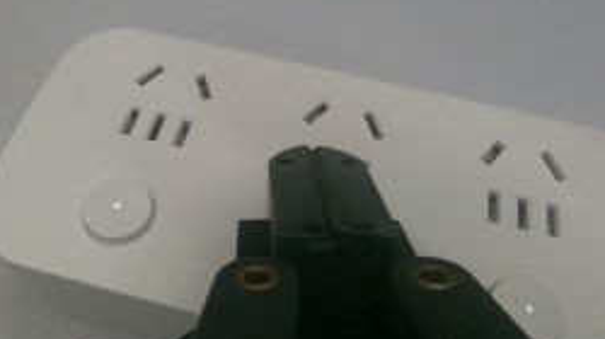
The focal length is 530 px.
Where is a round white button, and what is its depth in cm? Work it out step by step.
Position in the image: (117, 209)
Endpoints: (83, 211), (153, 211)
Apparent size = 153 − 83 = 70 px
Actual size ≈ 1.5 cm
Distance = focal length × actual size ÷ apparent size = 530 × 1.5 ÷ 70 = 11.4 cm
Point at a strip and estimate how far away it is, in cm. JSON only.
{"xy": [419, 197], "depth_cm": 11.9}
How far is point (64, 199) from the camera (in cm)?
11.6
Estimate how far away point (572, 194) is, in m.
0.120
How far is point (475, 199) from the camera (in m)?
0.119
